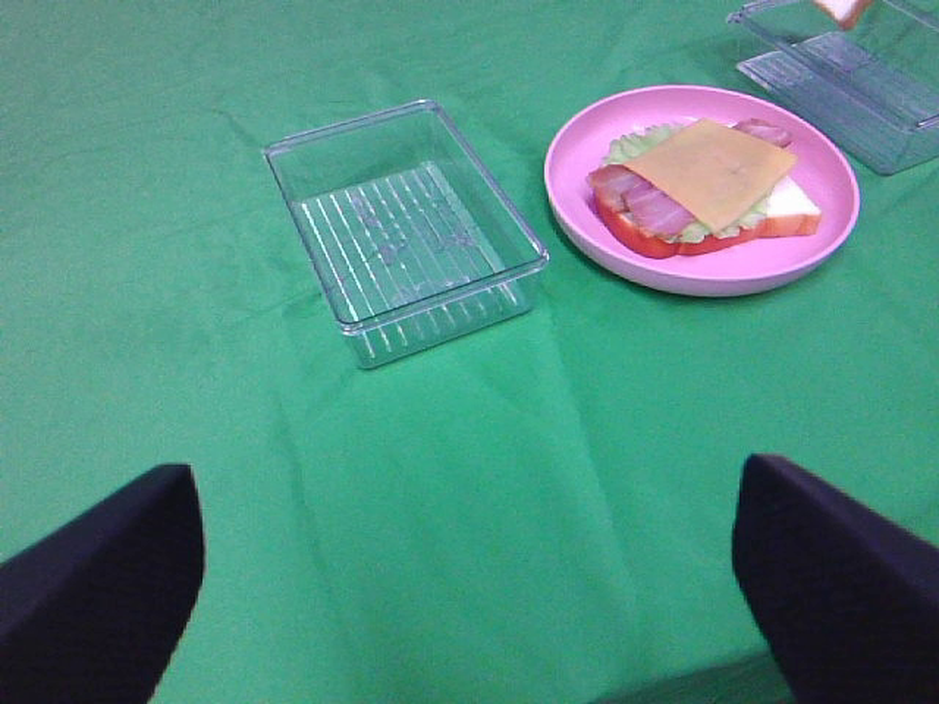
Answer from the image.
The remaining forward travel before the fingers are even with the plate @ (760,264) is 35.6 centimeters.
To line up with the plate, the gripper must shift right.
